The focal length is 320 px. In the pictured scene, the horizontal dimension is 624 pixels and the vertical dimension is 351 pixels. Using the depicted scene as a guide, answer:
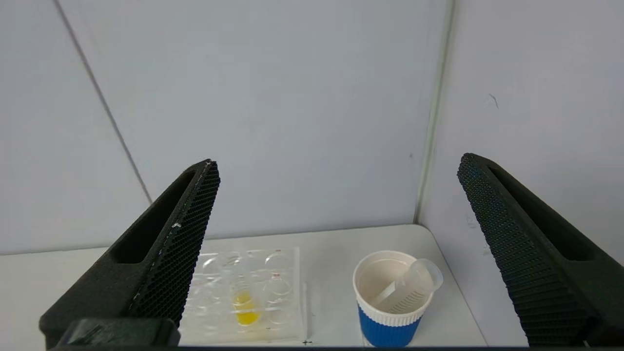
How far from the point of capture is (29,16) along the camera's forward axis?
0.318m

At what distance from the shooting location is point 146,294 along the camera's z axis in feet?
0.233

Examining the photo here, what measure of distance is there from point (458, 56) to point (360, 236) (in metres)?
0.279

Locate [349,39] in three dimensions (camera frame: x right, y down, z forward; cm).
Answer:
(3.9, -15.6, 35.2)

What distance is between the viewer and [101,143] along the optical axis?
0.402m

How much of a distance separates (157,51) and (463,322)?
1.509 ft

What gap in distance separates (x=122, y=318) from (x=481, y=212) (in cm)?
10.9

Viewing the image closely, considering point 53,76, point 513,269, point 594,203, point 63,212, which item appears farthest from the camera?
point 63,212

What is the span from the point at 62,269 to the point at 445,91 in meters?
0.592

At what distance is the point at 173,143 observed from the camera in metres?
0.408

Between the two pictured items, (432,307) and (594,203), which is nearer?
(594,203)

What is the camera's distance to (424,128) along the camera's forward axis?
423mm

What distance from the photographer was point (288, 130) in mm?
410

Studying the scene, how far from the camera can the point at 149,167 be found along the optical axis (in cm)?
42.6

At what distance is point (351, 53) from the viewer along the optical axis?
0.361 metres

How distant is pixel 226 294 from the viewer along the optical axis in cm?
39.5

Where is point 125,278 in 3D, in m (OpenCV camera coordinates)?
(-0.043, 0.023, 0.072)

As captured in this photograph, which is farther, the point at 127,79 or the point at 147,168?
the point at 147,168

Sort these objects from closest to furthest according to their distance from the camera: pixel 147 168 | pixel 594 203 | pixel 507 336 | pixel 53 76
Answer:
pixel 594 203
pixel 507 336
pixel 53 76
pixel 147 168

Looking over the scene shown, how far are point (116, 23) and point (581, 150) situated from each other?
0.422 m

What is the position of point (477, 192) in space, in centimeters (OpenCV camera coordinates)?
(5.8, 0.5, 11.3)

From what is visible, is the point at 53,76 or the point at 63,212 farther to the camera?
the point at 63,212

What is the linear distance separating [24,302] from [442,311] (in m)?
0.549
